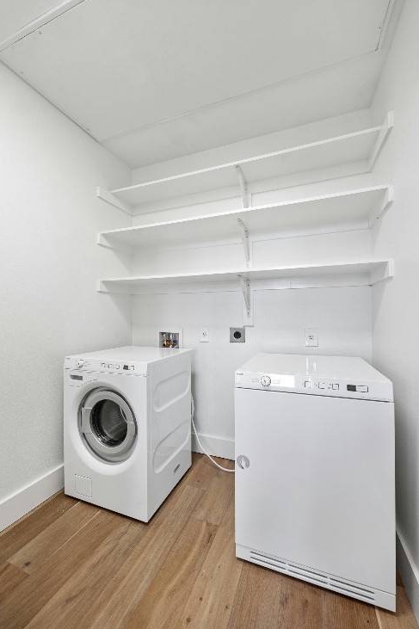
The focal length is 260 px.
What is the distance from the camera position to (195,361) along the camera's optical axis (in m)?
1.87

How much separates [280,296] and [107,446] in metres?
1.33

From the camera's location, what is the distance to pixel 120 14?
1.04 metres

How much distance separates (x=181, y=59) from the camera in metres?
1.22

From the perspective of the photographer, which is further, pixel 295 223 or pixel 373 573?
pixel 295 223

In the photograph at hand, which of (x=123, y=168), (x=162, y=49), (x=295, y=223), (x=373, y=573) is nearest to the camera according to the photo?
(x=373, y=573)

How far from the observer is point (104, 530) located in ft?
3.94

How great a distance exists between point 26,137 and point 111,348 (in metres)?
1.31

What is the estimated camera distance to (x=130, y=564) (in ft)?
3.38

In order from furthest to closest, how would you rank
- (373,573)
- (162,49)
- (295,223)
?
1. (295,223)
2. (162,49)
3. (373,573)

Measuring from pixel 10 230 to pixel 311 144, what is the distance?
5.09 feet

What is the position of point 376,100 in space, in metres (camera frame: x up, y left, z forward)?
(1.13, -0.88, 1.35)

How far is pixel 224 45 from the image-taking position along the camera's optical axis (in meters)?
1.15

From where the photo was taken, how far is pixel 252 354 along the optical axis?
1717 millimetres

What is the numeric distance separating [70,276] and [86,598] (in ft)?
4.83

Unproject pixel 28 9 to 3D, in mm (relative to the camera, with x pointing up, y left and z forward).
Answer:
(1225, 725, 1033)

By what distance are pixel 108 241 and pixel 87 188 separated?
1.15 ft

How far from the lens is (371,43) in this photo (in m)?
1.13

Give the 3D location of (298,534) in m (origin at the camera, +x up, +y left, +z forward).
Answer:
(-0.83, -0.34, 0.95)

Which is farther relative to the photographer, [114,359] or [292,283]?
[292,283]

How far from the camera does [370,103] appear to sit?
144 centimetres

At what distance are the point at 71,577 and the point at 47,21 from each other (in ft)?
7.34

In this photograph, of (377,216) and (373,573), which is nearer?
(373,573)
